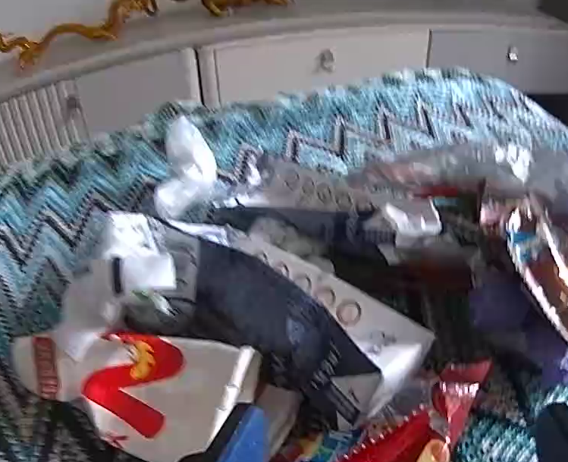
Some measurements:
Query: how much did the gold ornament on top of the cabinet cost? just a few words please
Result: can't tell from the photo
Query: What's the camera depth reading for pixel (399, 139)? Roughly is fine.
Result: 39 centimetres, roughly.
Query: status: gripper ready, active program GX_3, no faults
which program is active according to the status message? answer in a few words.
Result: GX_3
Query: How far away does pixel (27, 136) sit from the point where this was shot? Roughly is fine.
Result: It's 104 centimetres away.
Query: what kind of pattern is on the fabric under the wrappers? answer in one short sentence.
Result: it has a zigzag pattern in teal, white and dark tones.
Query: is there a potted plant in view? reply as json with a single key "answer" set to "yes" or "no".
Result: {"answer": "no"}
Query: Distance, the low white cabinet at pixel (332, 54) to pixel (27, 136)? Roughly is fine.
Result: It comes to 79 centimetres.
Query: what depth is the low white cabinet at pixel (332, 54) at
Roughly is fine.
Result: The low white cabinet at pixel (332, 54) sits about 112 centimetres away.
